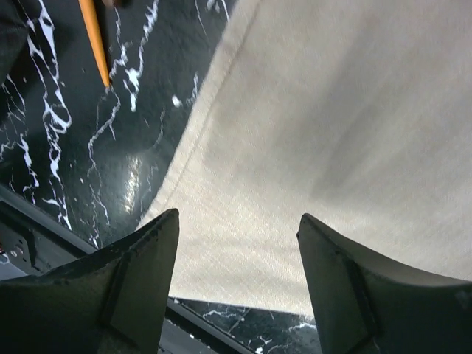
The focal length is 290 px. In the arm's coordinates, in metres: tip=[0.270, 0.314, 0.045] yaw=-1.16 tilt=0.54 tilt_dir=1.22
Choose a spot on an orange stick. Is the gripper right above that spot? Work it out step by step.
Orange stick: pixel (94, 37)
Spot straight below the gripper: (257, 188)
Offset right in the picture ≈ -0.097 m
Offset up in the picture ≈ 0.083 m
Picture right, in the arm's axes = (cos(yaw), sin(yaw)) = (cos(-1.16), sin(-1.16)) = (0.399, -0.917)
Picture up, in the arm's axes = (-sin(yaw), cos(yaw)) = (0.917, 0.399)
Move = offset right × picture right + offset up × picture up = -0.097 × (0.399, -0.917) + 0.083 × (0.917, 0.399) = (0.037, 0.122) m
New position = tip + move = (0.270, 0.314) + (0.037, 0.122) = (0.307, 0.436) m
Length of the move = √(0.037² + 0.122²) = 0.127 m
Lined up (within 0.02 m)? 0.127 ≥ 0.02, so no
